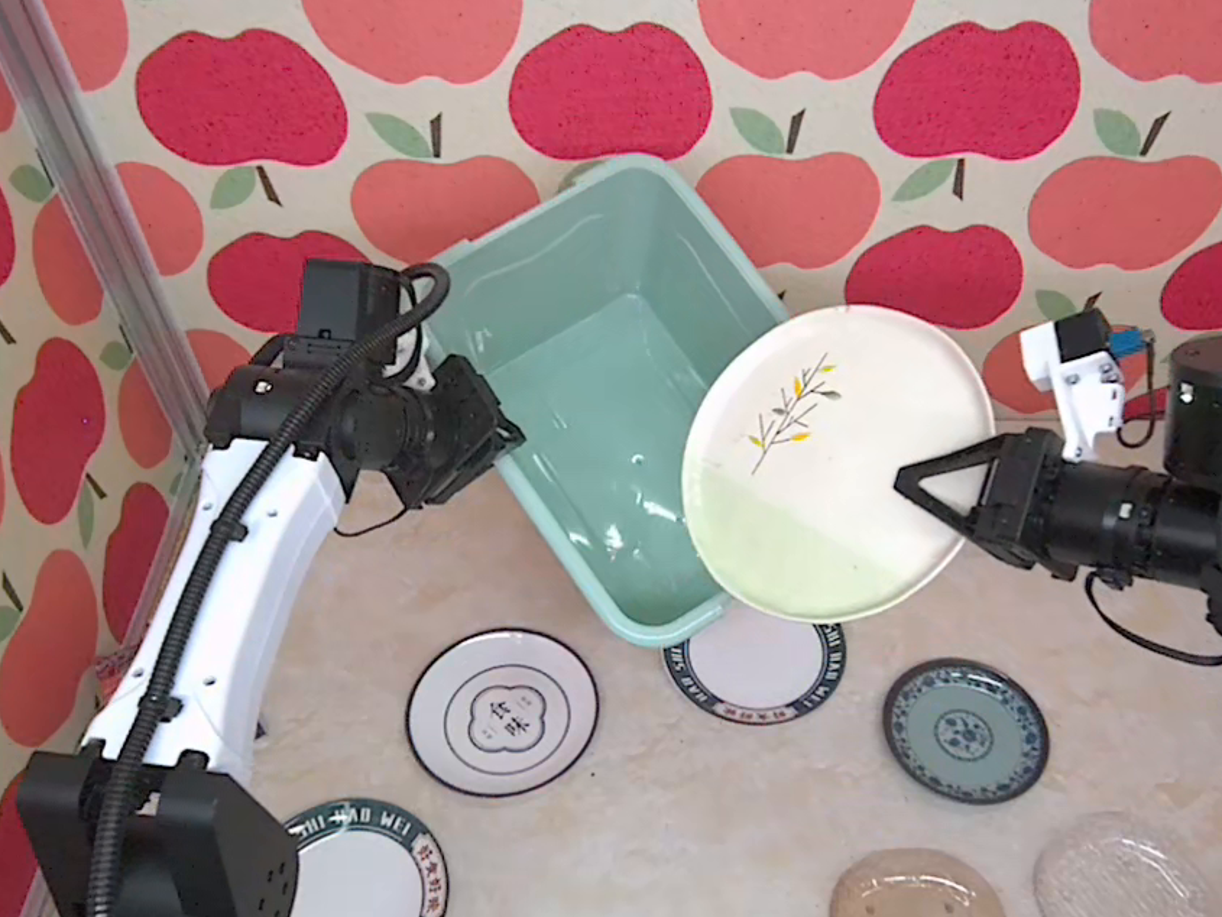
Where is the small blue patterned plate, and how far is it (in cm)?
(972, 732), 98.4 cm
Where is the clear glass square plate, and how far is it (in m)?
(1130, 896), 0.889 m
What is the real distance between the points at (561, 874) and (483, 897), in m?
0.072
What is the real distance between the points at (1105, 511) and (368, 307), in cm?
43.7
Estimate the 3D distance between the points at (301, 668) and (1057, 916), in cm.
72.1
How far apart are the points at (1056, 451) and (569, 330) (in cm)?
56.9
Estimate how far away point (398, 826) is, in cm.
91.9
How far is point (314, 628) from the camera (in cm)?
107.1
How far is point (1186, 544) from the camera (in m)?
0.525
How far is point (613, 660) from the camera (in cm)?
103.2
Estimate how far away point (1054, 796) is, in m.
0.956
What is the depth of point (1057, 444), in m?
0.569
